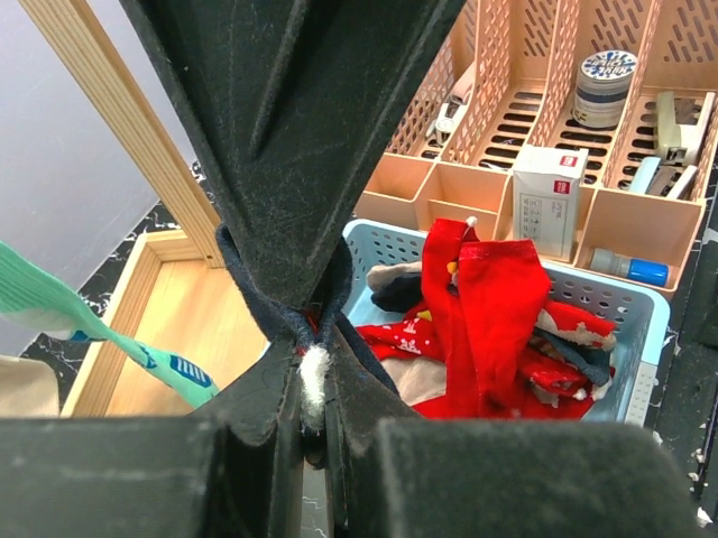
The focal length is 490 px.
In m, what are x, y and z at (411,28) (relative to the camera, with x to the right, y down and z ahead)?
(0.009, -0.042, 0.085)

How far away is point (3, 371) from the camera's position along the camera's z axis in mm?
276

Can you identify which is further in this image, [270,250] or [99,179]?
[99,179]

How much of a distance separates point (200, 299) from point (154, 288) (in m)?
0.080

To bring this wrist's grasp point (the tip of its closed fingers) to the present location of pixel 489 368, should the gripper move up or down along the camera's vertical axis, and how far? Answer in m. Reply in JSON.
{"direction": "down", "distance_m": 0.058}

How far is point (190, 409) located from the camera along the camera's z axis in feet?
1.679

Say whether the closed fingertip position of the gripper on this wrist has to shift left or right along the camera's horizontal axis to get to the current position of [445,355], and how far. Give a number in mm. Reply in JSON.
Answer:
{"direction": "right", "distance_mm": 86}

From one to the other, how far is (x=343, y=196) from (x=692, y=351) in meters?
0.489

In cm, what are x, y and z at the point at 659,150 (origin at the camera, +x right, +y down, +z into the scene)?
(32.9, -13.0, 55.6)

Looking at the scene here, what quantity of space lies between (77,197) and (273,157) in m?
0.674

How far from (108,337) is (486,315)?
0.316m

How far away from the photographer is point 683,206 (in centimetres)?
43.9

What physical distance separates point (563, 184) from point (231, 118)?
1.275ft

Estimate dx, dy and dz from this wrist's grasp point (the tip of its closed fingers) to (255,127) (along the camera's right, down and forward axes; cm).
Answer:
(-0.6, -4.7, -5.6)

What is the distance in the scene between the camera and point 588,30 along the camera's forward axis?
0.604 meters

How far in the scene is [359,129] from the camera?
9.3 cm

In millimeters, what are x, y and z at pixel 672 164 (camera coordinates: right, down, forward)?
(340, -114, 552)

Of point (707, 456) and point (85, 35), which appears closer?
point (85, 35)

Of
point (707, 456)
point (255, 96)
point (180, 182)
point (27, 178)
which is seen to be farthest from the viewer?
point (27, 178)

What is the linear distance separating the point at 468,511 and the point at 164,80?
0.287 ft

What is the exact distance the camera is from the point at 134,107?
0.429 meters

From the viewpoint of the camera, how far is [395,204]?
20.60 inches

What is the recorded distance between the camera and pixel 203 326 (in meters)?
0.578

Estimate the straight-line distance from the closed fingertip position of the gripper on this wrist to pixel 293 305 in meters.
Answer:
0.038

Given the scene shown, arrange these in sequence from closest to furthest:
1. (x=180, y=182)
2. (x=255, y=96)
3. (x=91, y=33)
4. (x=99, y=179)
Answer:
(x=255, y=96) → (x=91, y=33) → (x=180, y=182) → (x=99, y=179)

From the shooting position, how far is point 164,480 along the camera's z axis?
1.18 inches
